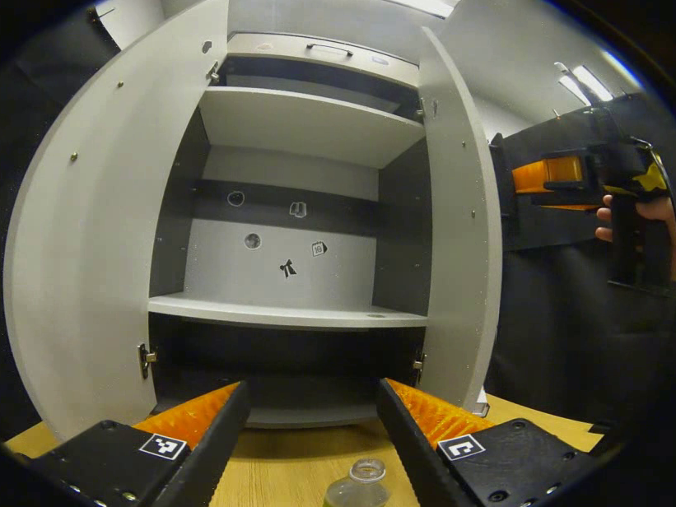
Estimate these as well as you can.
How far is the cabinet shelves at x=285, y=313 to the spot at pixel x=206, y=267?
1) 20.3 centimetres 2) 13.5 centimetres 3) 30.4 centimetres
3
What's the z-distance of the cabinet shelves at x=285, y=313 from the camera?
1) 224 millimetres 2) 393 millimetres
2
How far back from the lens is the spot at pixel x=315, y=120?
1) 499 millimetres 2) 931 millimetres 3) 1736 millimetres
1
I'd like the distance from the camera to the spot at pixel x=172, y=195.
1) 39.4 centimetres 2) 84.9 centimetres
1
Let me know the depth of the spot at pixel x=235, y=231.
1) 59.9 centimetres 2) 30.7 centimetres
1
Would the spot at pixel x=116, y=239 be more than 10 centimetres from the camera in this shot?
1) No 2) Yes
2
